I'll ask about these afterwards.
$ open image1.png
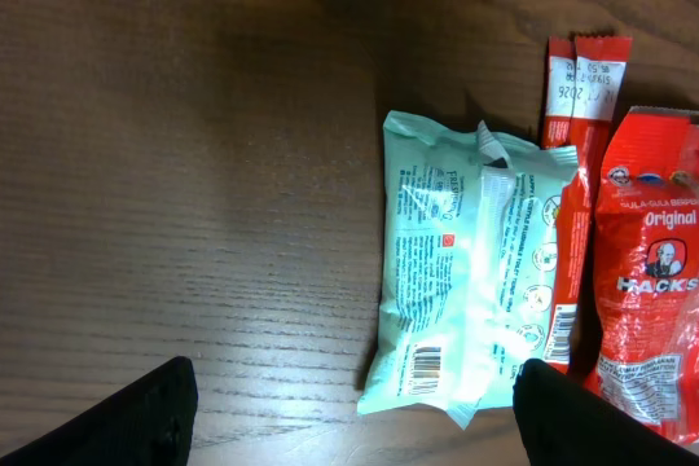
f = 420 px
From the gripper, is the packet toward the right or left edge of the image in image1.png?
Right.

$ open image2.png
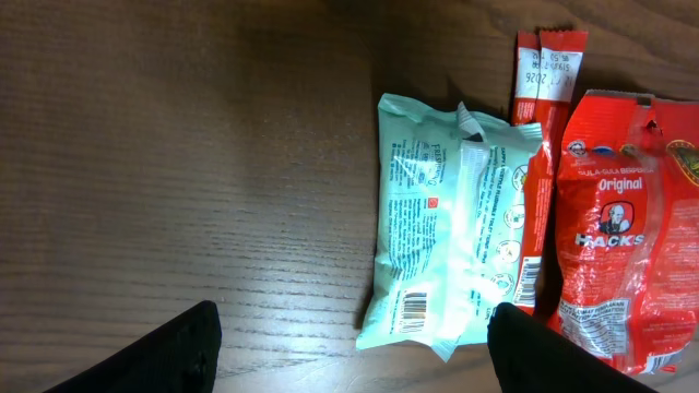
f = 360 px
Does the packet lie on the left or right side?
Right.

